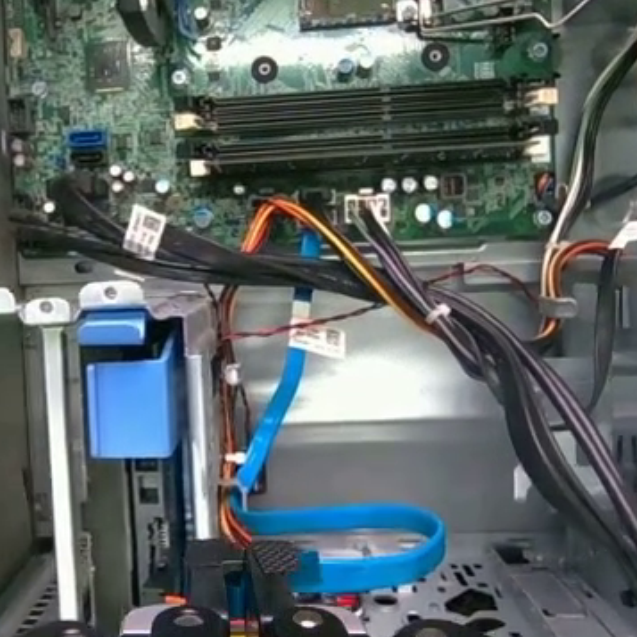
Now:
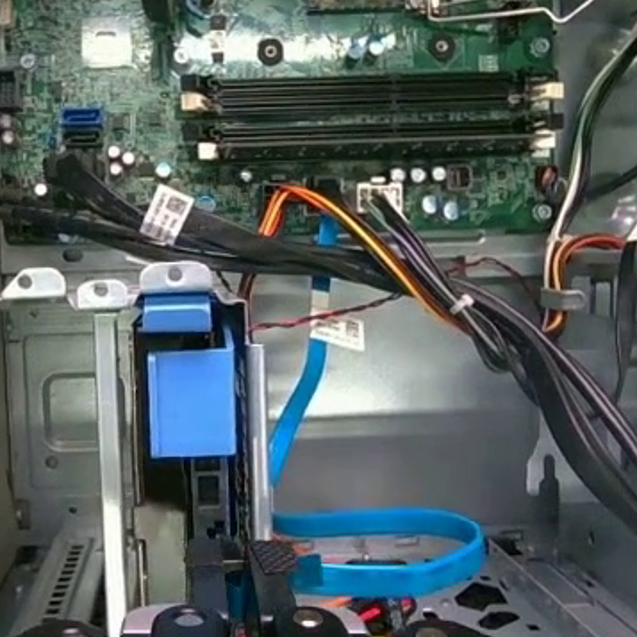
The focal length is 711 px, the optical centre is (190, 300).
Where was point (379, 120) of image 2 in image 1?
[372, 131]
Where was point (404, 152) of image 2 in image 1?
[395, 162]
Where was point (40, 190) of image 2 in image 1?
[48, 207]
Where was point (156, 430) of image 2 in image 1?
[95, 434]
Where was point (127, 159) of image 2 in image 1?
[128, 177]
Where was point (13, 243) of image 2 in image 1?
[28, 257]
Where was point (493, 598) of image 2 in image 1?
[484, 605]
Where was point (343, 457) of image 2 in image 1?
[346, 461]
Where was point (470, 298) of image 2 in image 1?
[446, 307]
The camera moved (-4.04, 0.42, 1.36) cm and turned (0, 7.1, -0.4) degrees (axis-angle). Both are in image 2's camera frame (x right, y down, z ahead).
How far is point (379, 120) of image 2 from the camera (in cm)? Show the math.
Match in image 1: (372, 131)
Lens distortion: small
Corrected for the turn = (372, 131) rotated by (0, -7.1, 0.4) degrees = (282, 136)
Parallax in x = 282 − 379 = -97 px
Pixels from centre = 282 − 190 = 92 px
Depth = (focal length × move right − pixels from centre × move ahead) ÷ parallax = (711 × (-4.04) − 92 × 1.36) ÷ (-97) = (-2872.44 − 125.12) ÷ (-97) = -2997.56 ÷ (-97) = 30.9 cm
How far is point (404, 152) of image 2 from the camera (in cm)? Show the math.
Match in image 1: (395, 162)
Lens distortion: small
Corrected for the turn = (395, 162) rotated by (0, -7.1, 0.4) degrees = (303, 167)
Parallax in x = 303 − 404 = -101 px
Pixels from centre = 303 − 190 = 113 px
Depth = (focal length × move right − pixels from centre × move ahead) ÷ parallax = (711 × (-4.04) − 113 × 1.36) ÷ (-101) = (-2872.44 − 153.68) ÷ (-101) = -3026.12 ÷ (-101) = 30.0 cm
